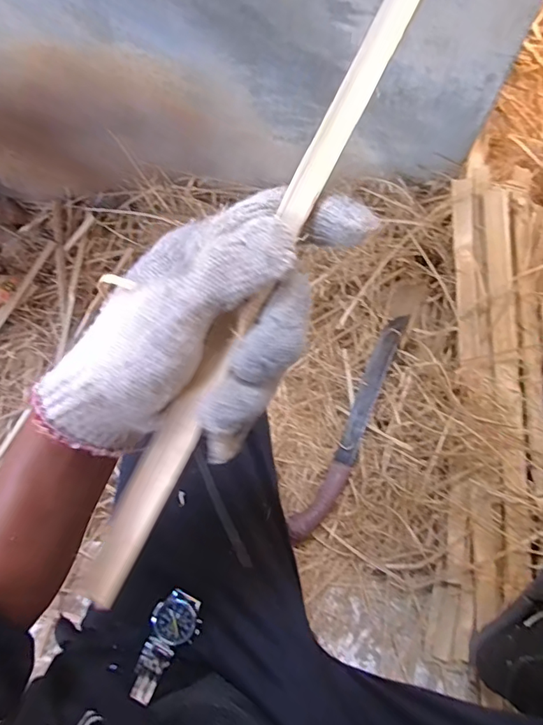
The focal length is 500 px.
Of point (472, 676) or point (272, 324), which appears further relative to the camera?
point (472, 676)

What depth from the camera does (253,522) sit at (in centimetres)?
47.0

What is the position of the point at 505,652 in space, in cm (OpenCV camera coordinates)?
(31.0, 38.3, 65.8)

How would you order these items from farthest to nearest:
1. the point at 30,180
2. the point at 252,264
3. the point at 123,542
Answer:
the point at 30,180, the point at 123,542, the point at 252,264

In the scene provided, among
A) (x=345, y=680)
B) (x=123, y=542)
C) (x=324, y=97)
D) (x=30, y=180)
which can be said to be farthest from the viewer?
(x=30, y=180)

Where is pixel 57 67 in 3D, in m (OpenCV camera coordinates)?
(-0.341, -0.467, 0.791)

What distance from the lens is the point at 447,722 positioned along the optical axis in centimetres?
38.7

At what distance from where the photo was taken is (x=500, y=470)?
753 mm

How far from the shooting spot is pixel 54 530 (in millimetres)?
286

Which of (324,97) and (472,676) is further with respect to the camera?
(324,97)

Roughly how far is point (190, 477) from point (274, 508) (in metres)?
0.088

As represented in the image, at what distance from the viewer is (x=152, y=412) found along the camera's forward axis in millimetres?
233

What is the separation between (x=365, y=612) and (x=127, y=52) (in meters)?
0.939

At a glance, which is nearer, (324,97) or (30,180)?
(324,97)

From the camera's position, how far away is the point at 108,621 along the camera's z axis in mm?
454

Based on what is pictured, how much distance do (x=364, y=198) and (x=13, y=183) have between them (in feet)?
2.404

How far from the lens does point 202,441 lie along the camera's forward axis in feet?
0.760

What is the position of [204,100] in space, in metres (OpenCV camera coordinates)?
(-0.112, -0.439, 0.835)

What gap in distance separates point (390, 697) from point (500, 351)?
1.745ft

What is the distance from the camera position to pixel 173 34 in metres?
0.733

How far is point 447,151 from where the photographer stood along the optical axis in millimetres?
899

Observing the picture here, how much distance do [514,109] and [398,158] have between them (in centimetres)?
48.3

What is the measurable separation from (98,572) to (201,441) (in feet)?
0.296
